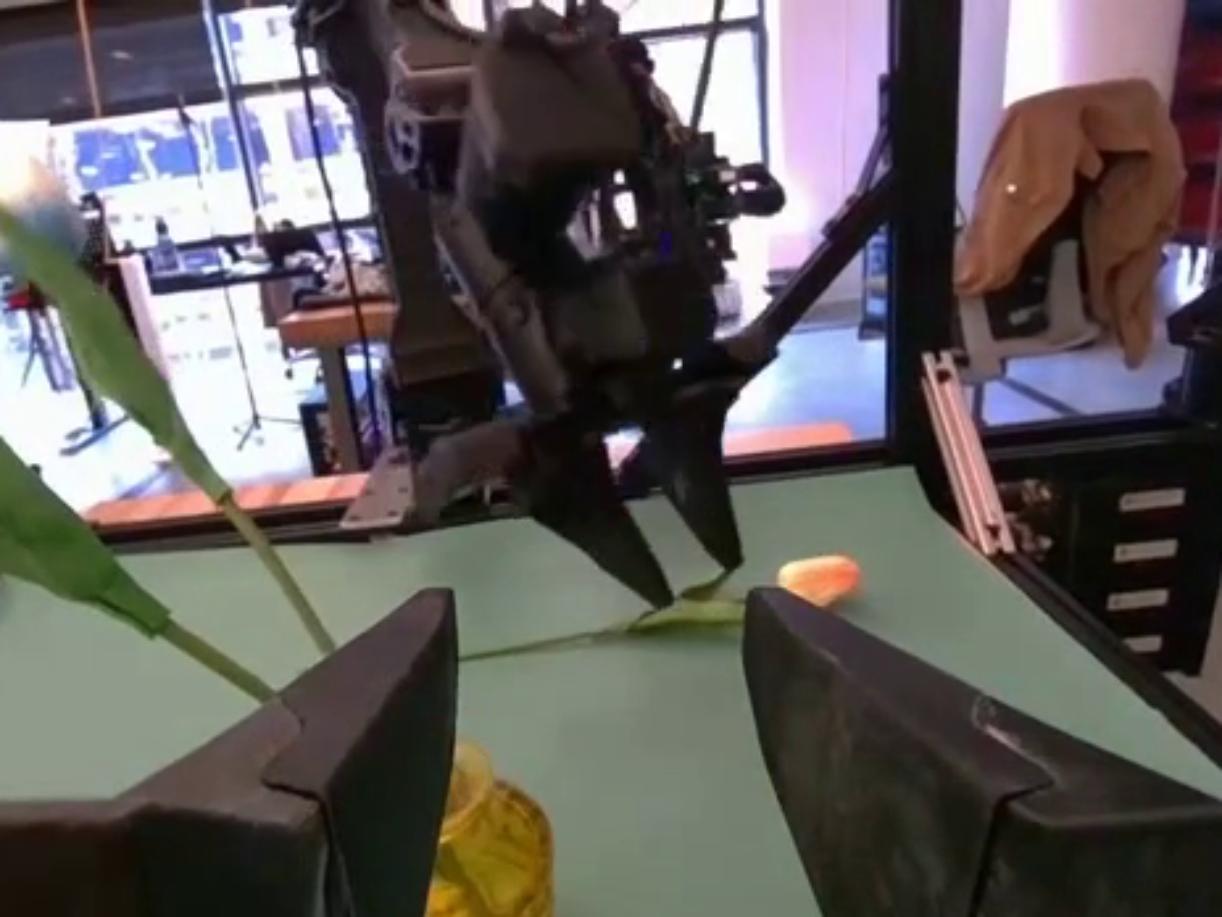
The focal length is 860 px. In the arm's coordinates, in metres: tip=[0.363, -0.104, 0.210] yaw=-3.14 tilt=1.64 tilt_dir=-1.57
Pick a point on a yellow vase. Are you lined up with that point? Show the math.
Yellow vase: at (493, 841)
Going straight down, the gripper lands: below the picture
Gap right in the picture ≈ -0.031 m
Gap up in the picture ≈ 0.114 m
Picture right, in the arm's axes = (cos(yaw), sin(yaw)) = (cos(-3.14), sin(-3.14)) = (-1.000, -0.002)
Picture up, in the arm's axes = (-sin(yaw), cos(yaw)) = (0.002, -1.000)
Move = gap right × picture right + gap up × picture up = -0.031 × (-1.000, -0.002) + 0.114 × (0.002, -1.000) = (0.031, -0.114) m
New position = tip + move = (0.363, -0.104) + (0.031, -0.114) = (0.394, -0.218) m
Length of the move = √(0.031² + (-0.114)²) = 0.118 m
Lined up (within 0.02 m)? 0.118 ≥ 0.02, so no
